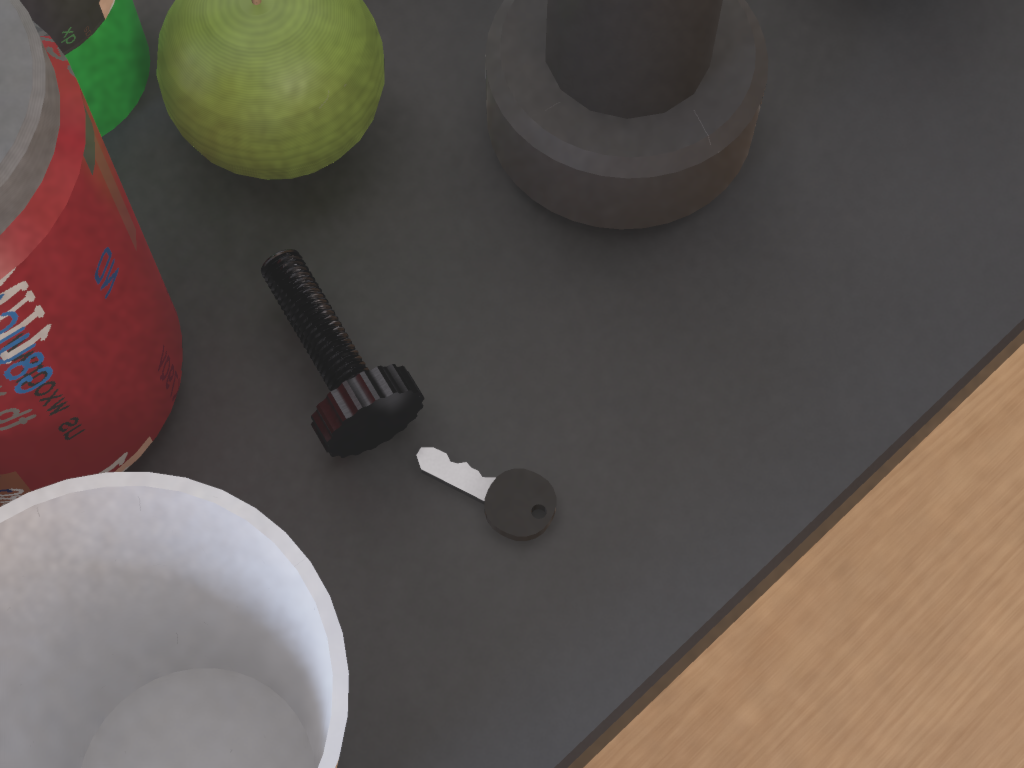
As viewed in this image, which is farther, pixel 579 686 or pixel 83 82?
pixel 83 82

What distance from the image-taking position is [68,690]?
362 mm

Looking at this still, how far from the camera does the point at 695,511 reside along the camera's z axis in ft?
1.342

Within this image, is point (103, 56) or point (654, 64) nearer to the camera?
point (654, 64)

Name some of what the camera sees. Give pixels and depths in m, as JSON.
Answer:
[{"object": "bolt", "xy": [355, 390], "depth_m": 0.392}]

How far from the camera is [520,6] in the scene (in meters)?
0.433

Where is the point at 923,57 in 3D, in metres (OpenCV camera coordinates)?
(0.123, -0.098, 0.468)

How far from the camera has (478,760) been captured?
1.255ft

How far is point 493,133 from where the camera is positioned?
1.450ft

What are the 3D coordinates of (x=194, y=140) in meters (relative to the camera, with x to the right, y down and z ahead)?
(-0.086, -0.066, 0.422)

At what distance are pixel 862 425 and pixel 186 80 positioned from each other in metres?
0.201

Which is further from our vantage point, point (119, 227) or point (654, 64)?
point (654, 64)

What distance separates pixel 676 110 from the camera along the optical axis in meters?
0.419

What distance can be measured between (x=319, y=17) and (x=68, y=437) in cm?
12.6

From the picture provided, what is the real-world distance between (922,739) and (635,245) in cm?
65.2

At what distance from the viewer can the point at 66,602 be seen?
34.0 cm

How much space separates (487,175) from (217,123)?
0.268ft

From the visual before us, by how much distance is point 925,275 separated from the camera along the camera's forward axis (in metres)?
0.438
